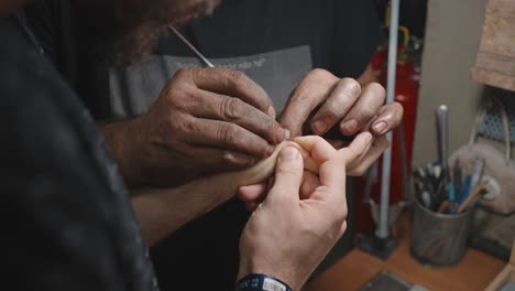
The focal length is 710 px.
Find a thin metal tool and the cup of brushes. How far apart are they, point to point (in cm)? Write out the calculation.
Thin metal tool: pixel (442, 149), depth ≈ 115.7 cm
Cup of brushes: pixel (444, 203), depth ≈ 116.1 cm
Gap across the image ≈ 8.8 cm
Depth gap = 116.1 - 115.7 = 0.4 cm
Distance = √(gap across the image² + depth gap²) = √(8.8² + 0.4²) = 8.8 cm
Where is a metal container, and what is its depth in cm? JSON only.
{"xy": [439, 236], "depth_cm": 117.1}
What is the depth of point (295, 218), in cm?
82.5
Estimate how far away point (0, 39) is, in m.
0.588
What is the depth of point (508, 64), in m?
0.976
